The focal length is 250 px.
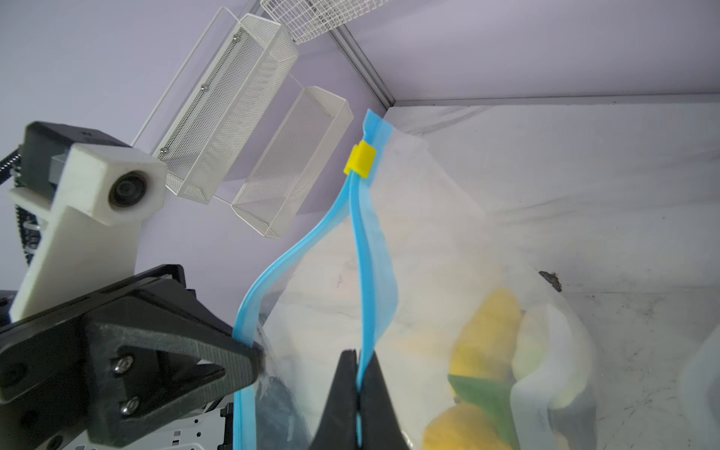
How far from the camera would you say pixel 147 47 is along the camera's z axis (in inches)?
17.81

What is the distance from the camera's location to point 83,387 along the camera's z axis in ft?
0.40

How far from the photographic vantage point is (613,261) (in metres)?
0.31

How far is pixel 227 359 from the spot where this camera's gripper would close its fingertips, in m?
0.07

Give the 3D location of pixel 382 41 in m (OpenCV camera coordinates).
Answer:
(0.064, -0.392, 0.599)

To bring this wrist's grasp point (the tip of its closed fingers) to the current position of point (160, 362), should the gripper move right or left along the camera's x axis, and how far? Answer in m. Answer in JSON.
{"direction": "left", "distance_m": 0.106}

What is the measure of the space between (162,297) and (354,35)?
695 mm

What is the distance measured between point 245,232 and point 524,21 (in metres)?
0.69

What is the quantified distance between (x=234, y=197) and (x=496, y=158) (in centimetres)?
57.5

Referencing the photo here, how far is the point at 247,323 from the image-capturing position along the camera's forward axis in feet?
0.42

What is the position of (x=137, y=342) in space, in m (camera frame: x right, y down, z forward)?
(-0.102, 0.055, 0.118)

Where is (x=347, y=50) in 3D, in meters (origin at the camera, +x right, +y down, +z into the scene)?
(-0.021, -0.412, 0.663)

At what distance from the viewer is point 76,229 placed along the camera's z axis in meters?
0.12

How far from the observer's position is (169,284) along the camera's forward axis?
0.15 meters

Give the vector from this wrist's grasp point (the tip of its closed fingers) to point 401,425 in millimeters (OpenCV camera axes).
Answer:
(63, 211, 245)

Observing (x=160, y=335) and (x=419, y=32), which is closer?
(x=160, y=335)

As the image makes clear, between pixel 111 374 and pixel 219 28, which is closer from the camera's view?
pixel 111 374

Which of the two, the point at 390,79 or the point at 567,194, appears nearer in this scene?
the point at 567,194

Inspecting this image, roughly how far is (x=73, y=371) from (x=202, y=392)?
5.8cm

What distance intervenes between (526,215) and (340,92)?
0.54m

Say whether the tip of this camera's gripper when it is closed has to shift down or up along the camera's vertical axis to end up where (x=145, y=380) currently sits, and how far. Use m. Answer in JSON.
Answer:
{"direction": "down", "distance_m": 0.028}

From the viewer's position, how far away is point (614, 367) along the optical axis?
0.898 ft

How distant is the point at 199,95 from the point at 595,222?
0.69 metres

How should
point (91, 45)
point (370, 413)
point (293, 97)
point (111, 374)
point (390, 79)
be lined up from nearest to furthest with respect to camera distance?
point (370, 413)
point (111, 374)
point (91, 45)
point (293, 97)
point (390, 79)

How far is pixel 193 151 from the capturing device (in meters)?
0.52

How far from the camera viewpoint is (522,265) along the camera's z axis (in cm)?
36.7

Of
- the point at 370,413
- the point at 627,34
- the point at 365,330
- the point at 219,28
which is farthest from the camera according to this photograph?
the point at 219,28
